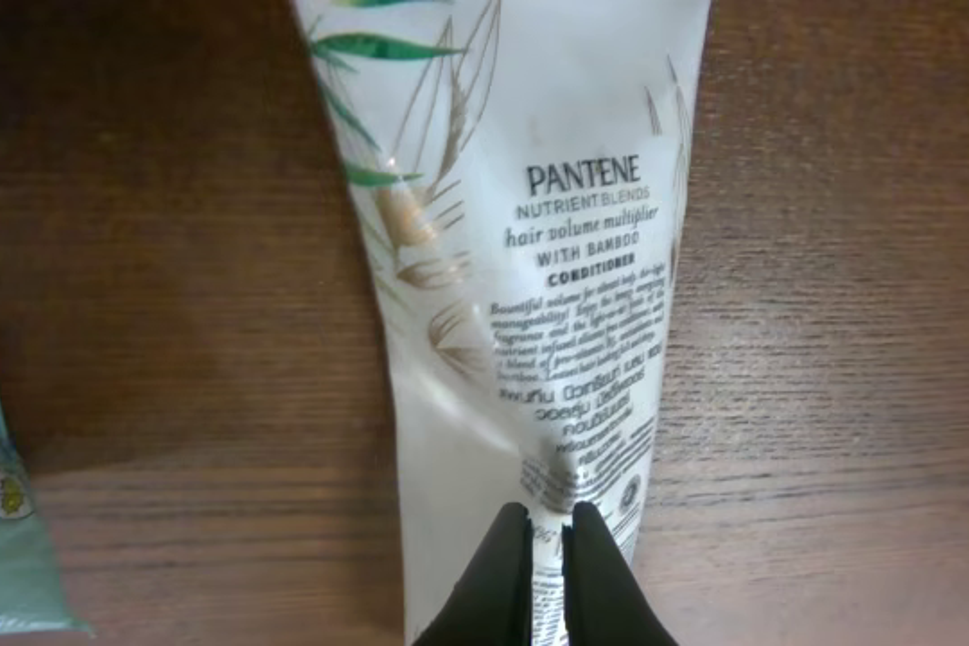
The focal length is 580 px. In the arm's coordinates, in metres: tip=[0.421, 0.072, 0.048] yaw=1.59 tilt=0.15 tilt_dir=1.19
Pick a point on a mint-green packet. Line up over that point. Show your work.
Mint-green packet: at (18, 598)
Going straight down, the gripper lands at: (511, 359)
Offset right in the picture ≈ -0.101 m
Offset up in the picture ≈ -0.027 m
Picture right, in the arm's axes = (cos(yaw), sin(yaw)) = (cos(1.59), sin(1.59)) = (-0.019, 1.000)
Picture up, in the arm's axes = (-sin(yaw), cos(yaw)) = (-1.000, -0.019)
Move = offset right · picture right + offset up · picture up = -0.101 · (-0.019, 1.000) + (-0.027) · (-1.000, -0.019) = (0.029, -0.100) m
New position = tip + move = (0.421, 0.072) + (0.029, -0.100) = (0.450, -0.028) m
Length of the move = √(0.029² + (-0.100)²) = 0.104 m
Lined up to begin with (within 0.02 m)? 0.104 ≥ 0.02, so no
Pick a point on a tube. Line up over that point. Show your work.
Tube: at (508, 104)
Going straight down, the gripper lands at: (511, 359)
Offset right in the picture ≈ -0.001 m
Offset up in the picture ≈ 0.060 m
Picture right, in the arm's axes = (cos(yaw), sin(yaw)) = (cos(1.59), sin(1.59)) = (-0.019, 1.000)
Picture up, in the arm's axes = (-sin(yaw), cos(yaw)) = (-1.000, -0.019)
Move = offset right · picture right + offset up · picture up = -0.001 · (-0.019, 1.000) + 0.060 · (-1.000, -0.019) = (-0.060, -0.002) m
New position = tip + move = (0.421, 0.072) + (-0.060, -0.002) = (0.361, 0.070) m
Length of the move = √((-0.060)² + (-0.002)²) = 0.060 m
Lined up to begin with (within 0.02 m)? 0.060 ≥ 0.02, so no
